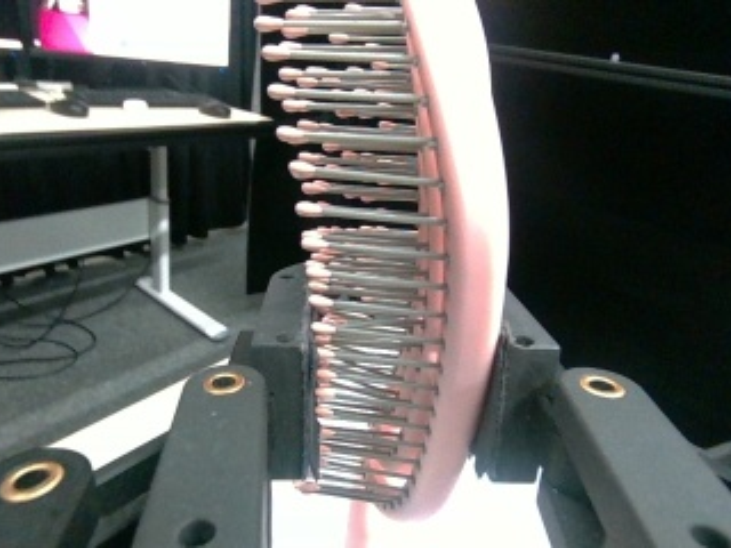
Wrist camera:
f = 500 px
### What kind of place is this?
An office or lab with desks

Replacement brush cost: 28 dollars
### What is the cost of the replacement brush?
The replacement brush costs 28 dollars.

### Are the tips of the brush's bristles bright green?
No, they are pink.

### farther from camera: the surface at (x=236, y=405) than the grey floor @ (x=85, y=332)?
No.

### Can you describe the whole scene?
A dark gripper holds a pink hairbrush upright, with its metal bristles pointing left. Behind it on the left are a desk with a lit screen and some cables on the floor. The right side of the background is mostly black.

